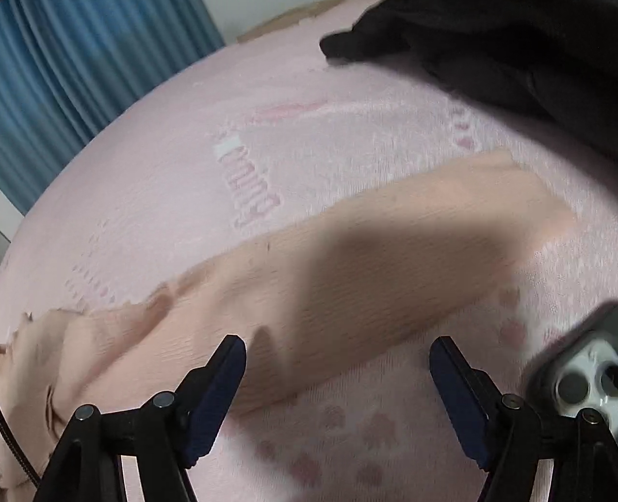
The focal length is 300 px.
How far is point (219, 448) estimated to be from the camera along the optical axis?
11.2 centimetres

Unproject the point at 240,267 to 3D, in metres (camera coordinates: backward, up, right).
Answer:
(-0.176, -0.010, -0.041)

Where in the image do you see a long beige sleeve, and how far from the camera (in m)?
[381,263], 0.141 m

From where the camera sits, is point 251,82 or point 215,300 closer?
point 215,300

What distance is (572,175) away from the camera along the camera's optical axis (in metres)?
0.129

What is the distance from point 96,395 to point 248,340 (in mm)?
134

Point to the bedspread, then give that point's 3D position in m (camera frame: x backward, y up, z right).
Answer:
[332,466], at (-0.094, -0.082, 0.007)

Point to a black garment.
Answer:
[550, 30]

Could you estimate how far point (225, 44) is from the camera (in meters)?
1.539

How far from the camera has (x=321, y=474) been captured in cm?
9.3

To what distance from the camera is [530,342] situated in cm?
9.3

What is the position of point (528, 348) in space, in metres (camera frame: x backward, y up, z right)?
(-0.092, -0.039, 0.087)

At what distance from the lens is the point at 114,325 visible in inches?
5.52

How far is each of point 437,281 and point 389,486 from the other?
0.294ft

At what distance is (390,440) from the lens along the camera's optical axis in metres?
0.093

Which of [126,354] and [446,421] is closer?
[446,421]

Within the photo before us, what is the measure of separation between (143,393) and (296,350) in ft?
0.339

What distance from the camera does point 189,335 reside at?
0.522ft

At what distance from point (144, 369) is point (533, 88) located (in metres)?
0.296
